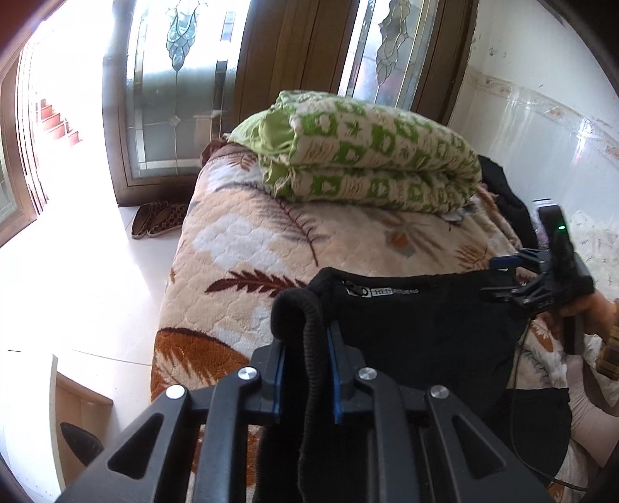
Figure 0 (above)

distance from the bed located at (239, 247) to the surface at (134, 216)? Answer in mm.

999 mm

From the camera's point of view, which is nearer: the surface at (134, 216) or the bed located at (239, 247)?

The bed located at (239, 247)

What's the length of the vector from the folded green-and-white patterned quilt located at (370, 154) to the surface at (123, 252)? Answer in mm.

945 mm

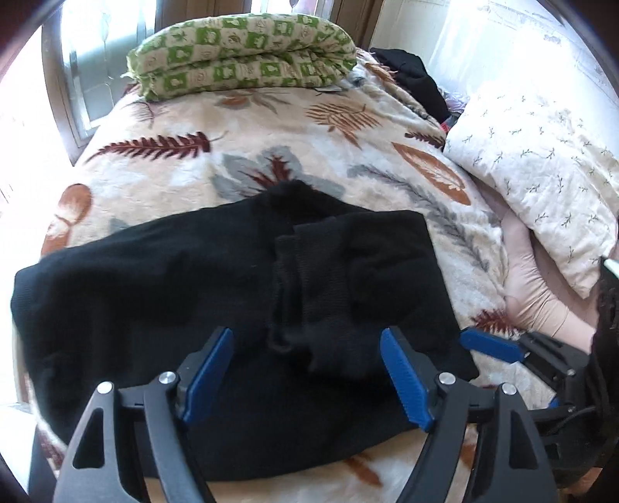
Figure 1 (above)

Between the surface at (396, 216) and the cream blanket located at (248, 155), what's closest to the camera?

The surface at (396, 216)

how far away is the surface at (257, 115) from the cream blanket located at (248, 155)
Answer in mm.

112 mm

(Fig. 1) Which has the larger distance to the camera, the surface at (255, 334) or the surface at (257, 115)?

The surface at (257, 115)

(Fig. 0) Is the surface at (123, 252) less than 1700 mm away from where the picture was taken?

Yes

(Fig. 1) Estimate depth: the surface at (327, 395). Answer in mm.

135 mm

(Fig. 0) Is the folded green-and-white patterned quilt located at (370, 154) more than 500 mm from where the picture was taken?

No

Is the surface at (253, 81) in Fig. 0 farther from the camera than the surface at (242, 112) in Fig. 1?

Yes

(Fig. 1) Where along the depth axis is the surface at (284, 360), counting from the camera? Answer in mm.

142 mm

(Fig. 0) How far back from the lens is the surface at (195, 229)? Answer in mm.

298 mm

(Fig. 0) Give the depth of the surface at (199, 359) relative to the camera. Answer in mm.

177 mm

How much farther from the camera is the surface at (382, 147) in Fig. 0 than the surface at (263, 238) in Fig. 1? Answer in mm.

101 mm

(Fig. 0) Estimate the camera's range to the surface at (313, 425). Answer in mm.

97 mm

